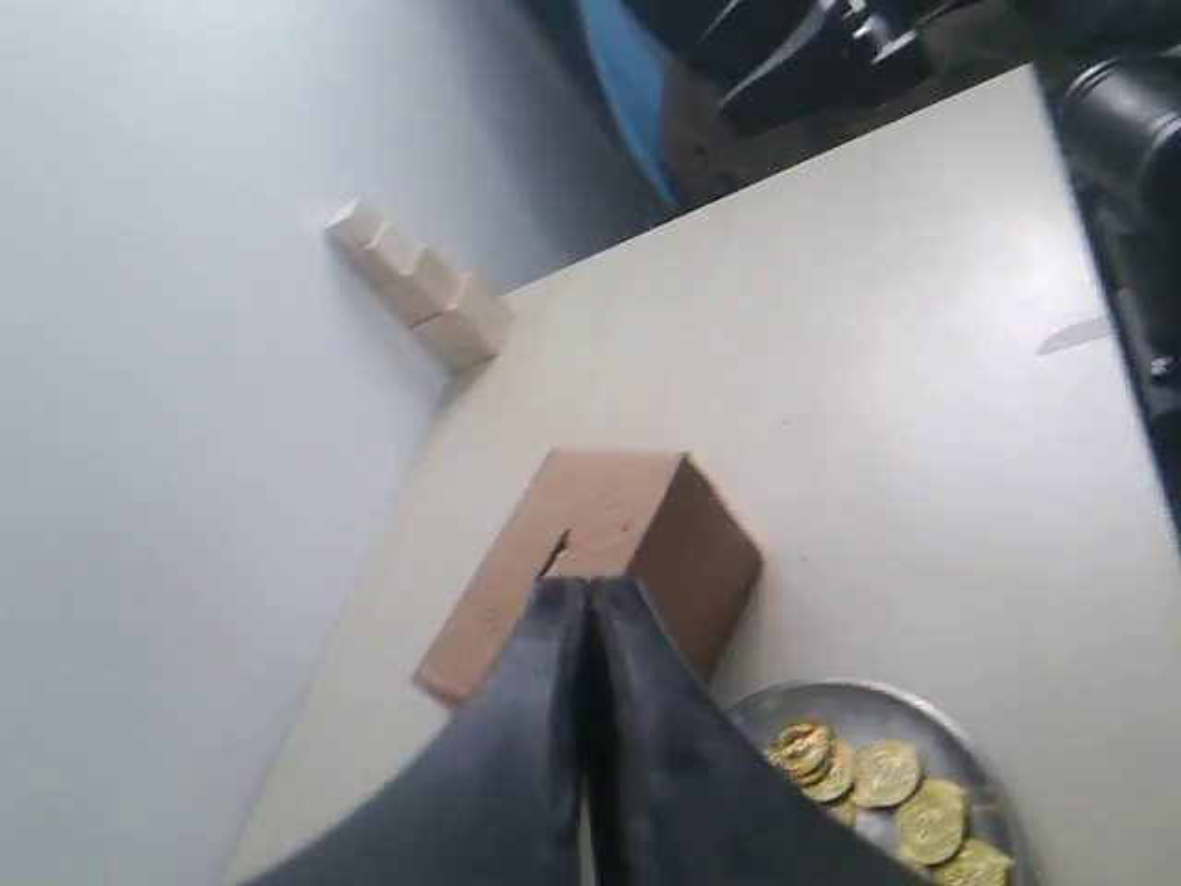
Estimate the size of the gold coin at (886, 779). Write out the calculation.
Real size ≈ 3.0 cm
Edge pixels: (886, 741), (886, 805)
Size in the image = 805 - 741 = 64 px
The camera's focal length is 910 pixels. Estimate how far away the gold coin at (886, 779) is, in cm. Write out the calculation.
Depth = focal length * real size / size in the image = 910 * 3.0 / 64 = 42.7 cm
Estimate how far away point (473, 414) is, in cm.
100.7
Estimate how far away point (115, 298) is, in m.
0.76
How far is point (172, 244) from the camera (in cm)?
81.4
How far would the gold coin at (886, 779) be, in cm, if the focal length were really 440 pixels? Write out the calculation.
Depth = focal length * real size / size in the image = 440 * 3.0 / 64 = 20.6 cm
